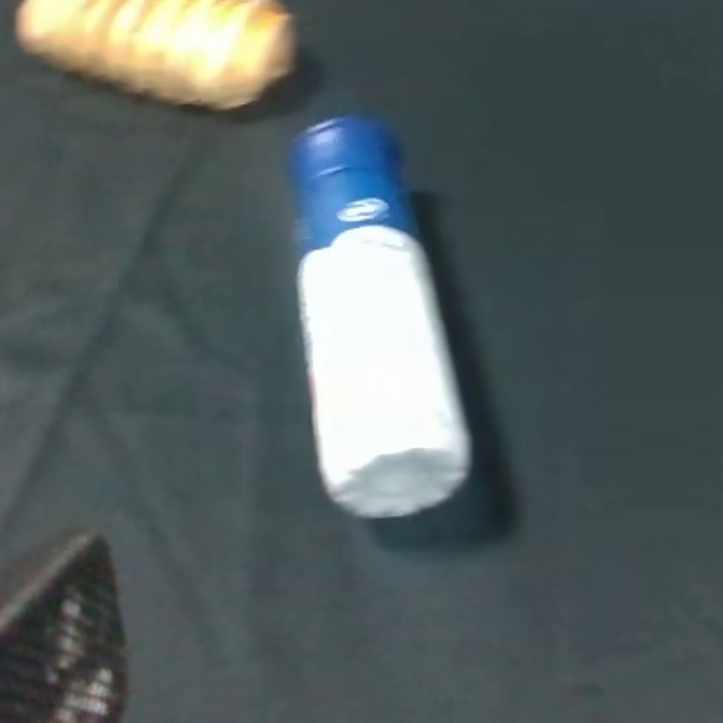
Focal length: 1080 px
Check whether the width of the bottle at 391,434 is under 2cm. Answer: No.
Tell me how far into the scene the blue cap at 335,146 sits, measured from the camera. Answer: 44.3cm or so.
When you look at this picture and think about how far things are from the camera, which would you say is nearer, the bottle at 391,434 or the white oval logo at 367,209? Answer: The bottle is nearer.
